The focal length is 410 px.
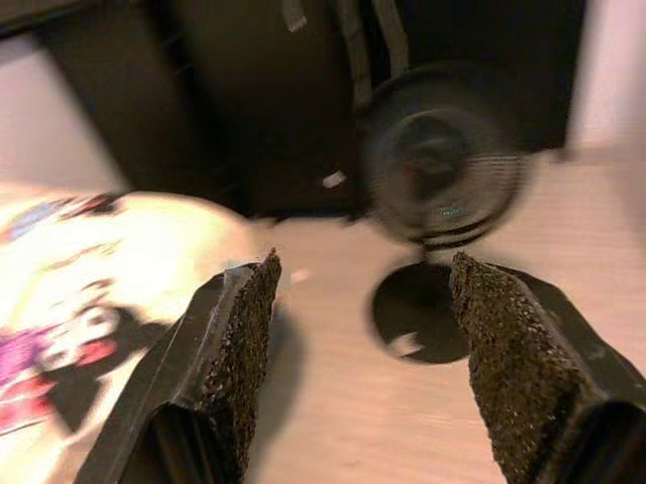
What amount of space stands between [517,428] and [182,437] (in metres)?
0.058

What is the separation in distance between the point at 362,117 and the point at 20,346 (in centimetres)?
69.4

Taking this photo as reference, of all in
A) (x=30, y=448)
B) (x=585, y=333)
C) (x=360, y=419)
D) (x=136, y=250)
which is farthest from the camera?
(x=360, y=419)

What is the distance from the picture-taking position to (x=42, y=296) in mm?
658

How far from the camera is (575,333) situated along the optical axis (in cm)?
6.8

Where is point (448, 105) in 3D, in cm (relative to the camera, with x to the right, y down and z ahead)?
(24.9, -26.2, 81.4)

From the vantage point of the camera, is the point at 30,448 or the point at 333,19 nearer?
the point at 30,448

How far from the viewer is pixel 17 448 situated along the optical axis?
45.6cm

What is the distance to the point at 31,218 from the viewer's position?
906 mm

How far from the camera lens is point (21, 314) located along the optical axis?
630mm

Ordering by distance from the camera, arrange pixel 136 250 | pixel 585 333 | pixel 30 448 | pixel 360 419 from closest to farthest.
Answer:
pixel 585 333, pixel 30 448, pixel 136 250, pixel 360 419

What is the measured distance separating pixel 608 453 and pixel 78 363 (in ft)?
2.038

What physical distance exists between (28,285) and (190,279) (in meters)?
0.277

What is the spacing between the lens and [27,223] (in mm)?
893

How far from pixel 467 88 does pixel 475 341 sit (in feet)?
2.677

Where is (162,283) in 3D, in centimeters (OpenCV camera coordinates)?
(-26.0, 7.5, 66.6)

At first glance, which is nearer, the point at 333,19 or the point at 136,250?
the point at 136,250

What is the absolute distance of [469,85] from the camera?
2.633ft

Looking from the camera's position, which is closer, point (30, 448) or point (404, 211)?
point (30, 448)

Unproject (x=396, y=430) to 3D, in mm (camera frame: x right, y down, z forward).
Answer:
(156, 410, 877)

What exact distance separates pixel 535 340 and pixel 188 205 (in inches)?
33.17

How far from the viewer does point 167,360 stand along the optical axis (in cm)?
6.7

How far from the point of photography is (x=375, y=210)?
2.890 ft
